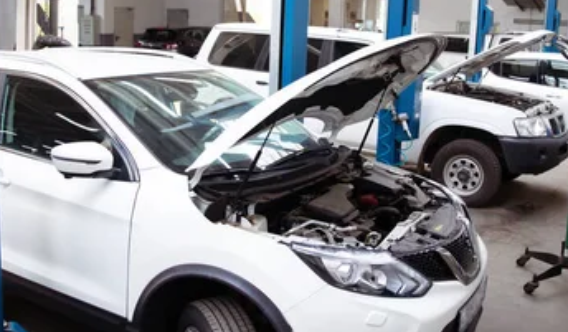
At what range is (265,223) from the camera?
2.82 metres

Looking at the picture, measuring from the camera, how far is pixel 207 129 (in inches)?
132

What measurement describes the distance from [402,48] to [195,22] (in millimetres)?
18944

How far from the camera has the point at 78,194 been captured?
307 cm

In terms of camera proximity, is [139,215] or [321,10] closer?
[139,215]

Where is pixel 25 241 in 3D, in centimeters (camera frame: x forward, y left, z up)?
(331, 118, -35)

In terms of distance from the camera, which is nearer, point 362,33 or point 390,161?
point 390,161

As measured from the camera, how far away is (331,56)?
7.09 m

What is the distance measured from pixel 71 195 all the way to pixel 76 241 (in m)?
0.20

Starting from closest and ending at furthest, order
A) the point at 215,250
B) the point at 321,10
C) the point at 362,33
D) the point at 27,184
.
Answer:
the point at 215,250 < the point at 27,184 < the point at 362,33 < the point at 321,10

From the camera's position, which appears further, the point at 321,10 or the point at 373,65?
the point at 321,10

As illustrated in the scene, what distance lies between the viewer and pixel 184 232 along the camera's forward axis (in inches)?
108

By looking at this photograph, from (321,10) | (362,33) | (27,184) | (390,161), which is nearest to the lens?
(27,184)

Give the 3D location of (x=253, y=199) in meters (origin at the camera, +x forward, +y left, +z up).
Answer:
(2.91, 0.12, -0.13)

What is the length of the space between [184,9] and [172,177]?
63.5ft

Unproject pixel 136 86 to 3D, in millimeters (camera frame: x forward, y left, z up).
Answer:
(3444, 706, 379)

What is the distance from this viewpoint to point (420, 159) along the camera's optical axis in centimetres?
701

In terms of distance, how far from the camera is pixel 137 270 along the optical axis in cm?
288

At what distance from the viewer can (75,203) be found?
3.07m

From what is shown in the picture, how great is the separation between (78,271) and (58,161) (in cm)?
56

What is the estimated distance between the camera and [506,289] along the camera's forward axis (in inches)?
187

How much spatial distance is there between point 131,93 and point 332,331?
156cm

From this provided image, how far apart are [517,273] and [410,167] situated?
2465 mm
